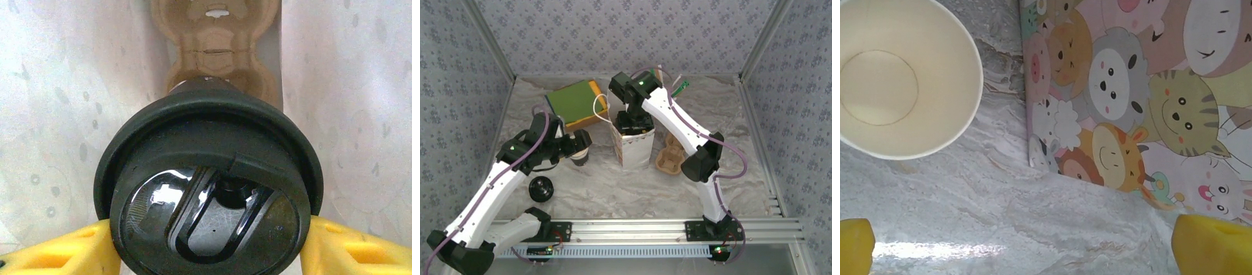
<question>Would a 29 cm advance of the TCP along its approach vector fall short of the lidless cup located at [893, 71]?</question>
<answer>Nope.</answer>
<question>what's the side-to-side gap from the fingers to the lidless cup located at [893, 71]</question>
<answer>From here, 10.6 cm left.</answer>
